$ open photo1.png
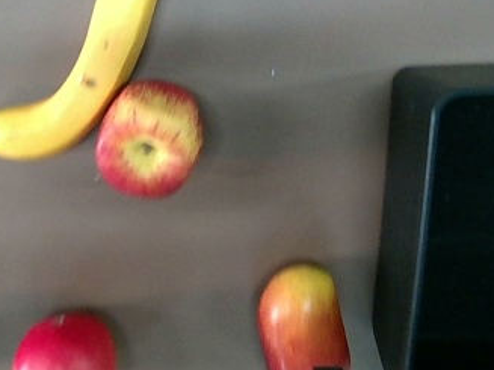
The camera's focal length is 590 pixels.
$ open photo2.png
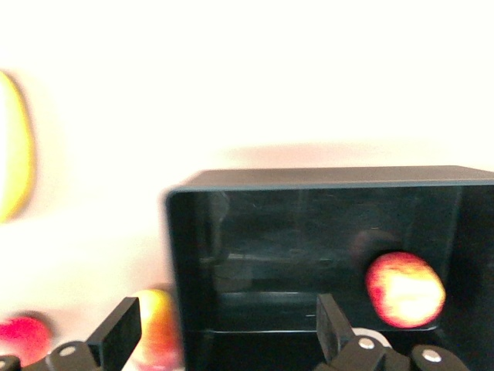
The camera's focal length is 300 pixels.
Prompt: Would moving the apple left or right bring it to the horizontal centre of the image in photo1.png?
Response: right

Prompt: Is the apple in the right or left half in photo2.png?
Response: right

